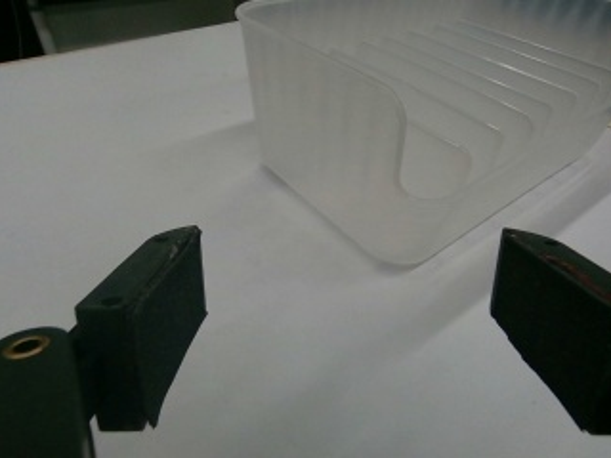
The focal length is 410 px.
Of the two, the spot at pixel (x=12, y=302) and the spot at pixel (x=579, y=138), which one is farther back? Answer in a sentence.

Of the pair the spot at pixel (x=12, y=302) and the spot at pixel (x=579, y=138), the one farther out is the spot at pixel (x=579, y=138).

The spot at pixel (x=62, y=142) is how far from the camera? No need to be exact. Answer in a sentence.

The spot at pixel (x=62, y=142) lies at roughly 27 centimeters from the camera.

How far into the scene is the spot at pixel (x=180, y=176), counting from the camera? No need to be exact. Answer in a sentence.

The distance from the camera to the spot at pixel (x=180, y=176) comes out to 25 centimeters.

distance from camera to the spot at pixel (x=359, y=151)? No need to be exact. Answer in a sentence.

The camera depth at the spot at pixel (x=359, y=151) is 18 centimeters.

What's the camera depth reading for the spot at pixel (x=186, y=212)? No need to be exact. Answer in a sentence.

Relative to the camera, the spot at pixel (x=186, y=212) sits at a depth of 23 centimeters.

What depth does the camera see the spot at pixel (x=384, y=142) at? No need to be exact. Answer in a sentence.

The z-distance from the camera to the spot at pixel (x=384, y=142) is 16 centimeters.

